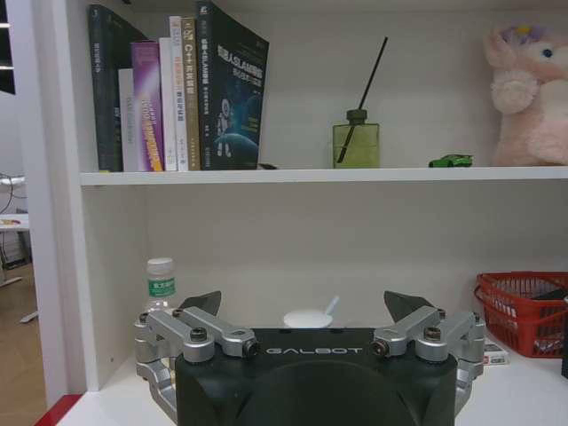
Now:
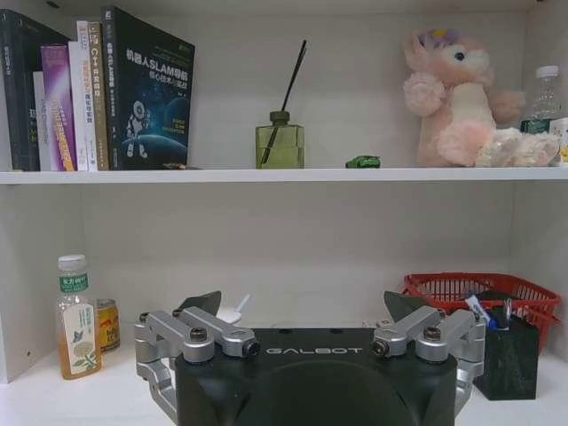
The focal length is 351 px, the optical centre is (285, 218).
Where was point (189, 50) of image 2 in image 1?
[264, 46]
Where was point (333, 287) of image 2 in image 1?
[402, 288]
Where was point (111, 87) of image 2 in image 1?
[204, 84]
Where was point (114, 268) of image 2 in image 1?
[178, 271]
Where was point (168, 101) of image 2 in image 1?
[246, 99]
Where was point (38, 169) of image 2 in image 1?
[121, 169]
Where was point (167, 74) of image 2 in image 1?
[246, 72]
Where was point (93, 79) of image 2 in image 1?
[186, 76]
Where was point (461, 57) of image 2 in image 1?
[548, 53]
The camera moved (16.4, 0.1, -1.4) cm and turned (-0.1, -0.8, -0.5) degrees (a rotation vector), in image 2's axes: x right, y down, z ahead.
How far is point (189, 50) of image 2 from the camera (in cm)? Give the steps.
Same point in image 1: (264, 46)
Lens distortion: small
With the camera's turn undone = (264, 46) rotated by (0.1, 0.8, 0.5) degrees = (270, 45)
Shift in x = 270 − 189 = 81 px
Pixels from centre = 270 − 285 = -15 px
Depth = (focal length × move right − pixels from centre × move ahead) / shift = (351 × 16.4 − (-15) × (-1.4)) / 81 = (5756.4 − 21) / 81 = 5735.4 / 81 = 70.8 cm
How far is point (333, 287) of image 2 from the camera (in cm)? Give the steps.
Same point in image 1: (402, 288)
Lens distortion: small
With the camera's turn undone = (402, 288) rotated by (0.1, 0.8, 0.5) degrees = (407, 289)
Shift in x = 407 − 333 = 74 px
Pixels from centre = 407 − 285 = 122 px
Depth = (focal length × move right − pixels from centre × move ahead) / shift = (351 × 16.4 − 122 × (-1.4)) / 74 = (5756.4 − (-170.8)) / 74 = 5927.2 / 74 = 80.1 cm
